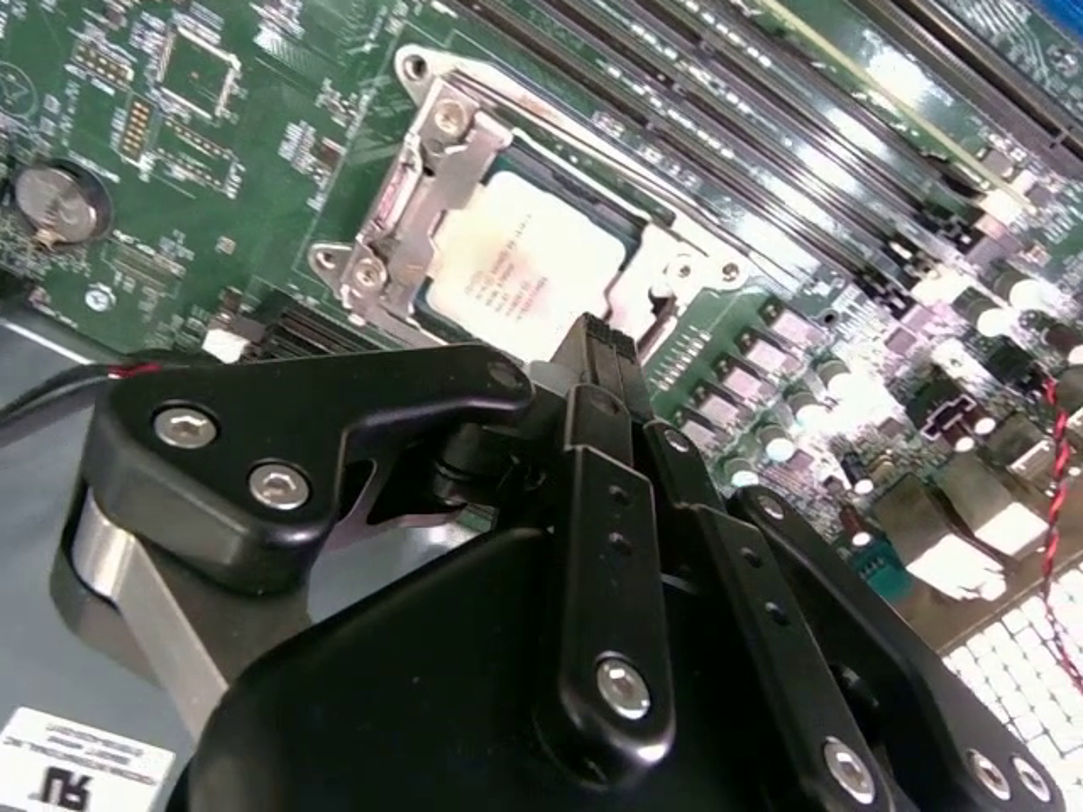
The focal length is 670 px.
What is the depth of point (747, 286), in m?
0.180
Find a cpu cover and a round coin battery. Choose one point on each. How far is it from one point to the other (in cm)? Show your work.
Cpu cover: pixel (423, 185), depth ≈ 16.5 cm
Round coin battery: pixel (53, 200), depth ≈ 17.2 cm
Difference in the image plane ≈ 9.8 cm
Depth difference = 17.2 - 16.5 = 0.7 cm
Total distance = √(difference in the image plane² + depth difference²) = √(9.8² + 0.7²) = 9.8 cm
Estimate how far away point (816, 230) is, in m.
0.171
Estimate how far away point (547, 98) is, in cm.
15.7
